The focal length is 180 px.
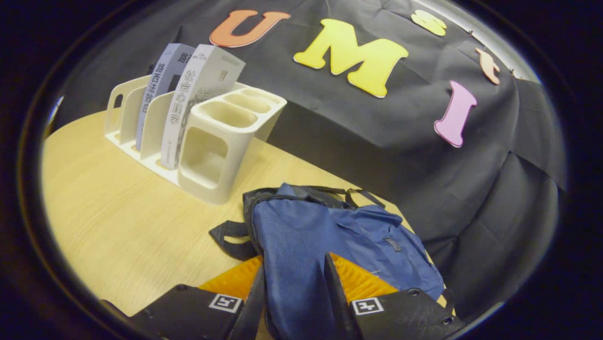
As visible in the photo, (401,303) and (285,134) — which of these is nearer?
(401,303)

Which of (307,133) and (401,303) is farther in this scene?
(307,133)

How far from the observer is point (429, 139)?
52.2 cm

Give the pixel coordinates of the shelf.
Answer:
[214,141]

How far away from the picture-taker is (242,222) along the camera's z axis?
23.0 cm

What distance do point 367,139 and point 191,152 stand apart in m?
0.520

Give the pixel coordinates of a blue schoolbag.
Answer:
(335, 236)

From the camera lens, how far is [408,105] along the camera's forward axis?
0.512m

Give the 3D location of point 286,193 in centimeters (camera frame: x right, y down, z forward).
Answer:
(-2.4, 4.2, 29.3)

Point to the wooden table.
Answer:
(108, 213)

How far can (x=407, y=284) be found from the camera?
0.607ft

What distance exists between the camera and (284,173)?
47.0 cm

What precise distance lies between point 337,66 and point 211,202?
605 mm

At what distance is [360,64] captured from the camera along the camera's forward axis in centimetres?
51.2

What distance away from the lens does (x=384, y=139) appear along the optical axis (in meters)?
0.564

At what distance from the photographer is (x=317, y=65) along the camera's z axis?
1.770 ft

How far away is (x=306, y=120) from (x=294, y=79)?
0.179m

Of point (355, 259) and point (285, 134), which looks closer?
point (355, 259)

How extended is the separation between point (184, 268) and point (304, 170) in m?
0.466

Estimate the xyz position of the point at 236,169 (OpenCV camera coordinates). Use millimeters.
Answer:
(-89, -3, 238)
